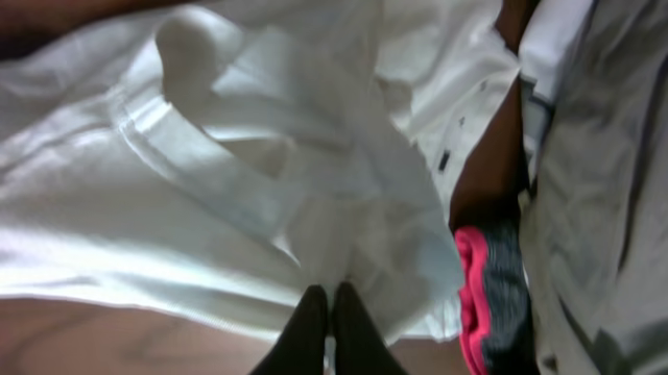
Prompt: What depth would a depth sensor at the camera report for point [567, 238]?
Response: 19.5cm

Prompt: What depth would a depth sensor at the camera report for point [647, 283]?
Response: 21.1cm

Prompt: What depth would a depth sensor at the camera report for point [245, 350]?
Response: 26.9cm

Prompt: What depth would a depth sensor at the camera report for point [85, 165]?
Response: 19.3cm

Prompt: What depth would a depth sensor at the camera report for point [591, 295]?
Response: 20.1cm

